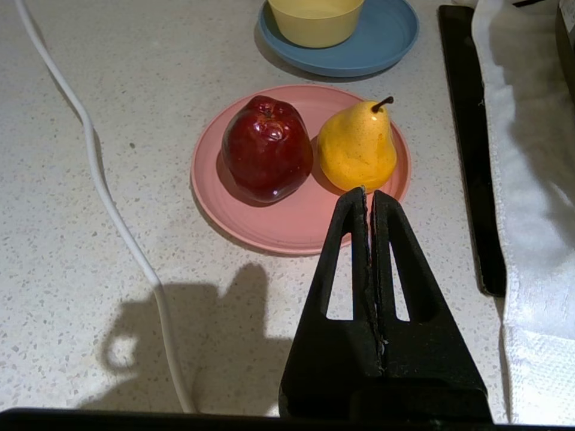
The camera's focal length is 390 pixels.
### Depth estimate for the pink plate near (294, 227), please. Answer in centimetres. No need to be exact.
34

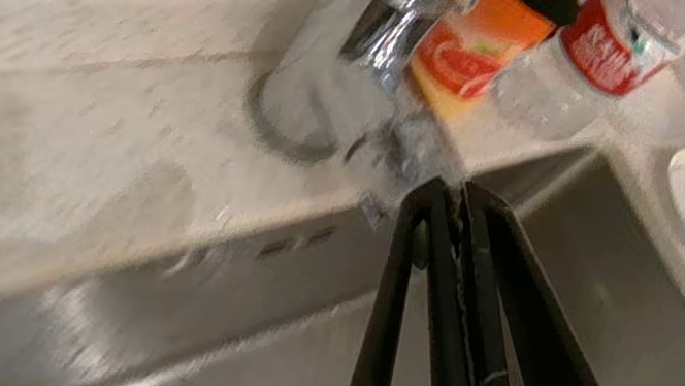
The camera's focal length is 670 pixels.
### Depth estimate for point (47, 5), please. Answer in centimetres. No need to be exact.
26

